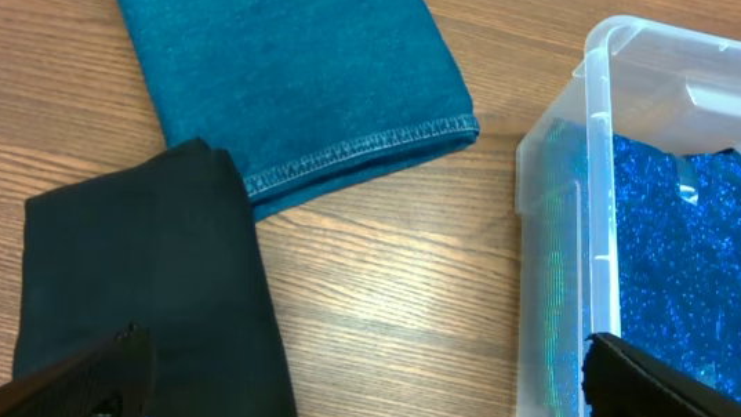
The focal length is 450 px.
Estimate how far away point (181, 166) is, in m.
0.266
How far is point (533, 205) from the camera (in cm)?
34.8
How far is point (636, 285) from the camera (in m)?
0.301
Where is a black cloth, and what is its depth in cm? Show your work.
Pixel: (142, 257)
Endpoints: (18, 338), (266, 283)
Size in the image = sqrt((266 - 18)^2 + (338 - 283)^2) = 254 px
Physical size ≈ 14.1 cm
Distance from the camera = focal length * physical size / size in the image = 450 * 14.1 / 254 = 25.0 cm
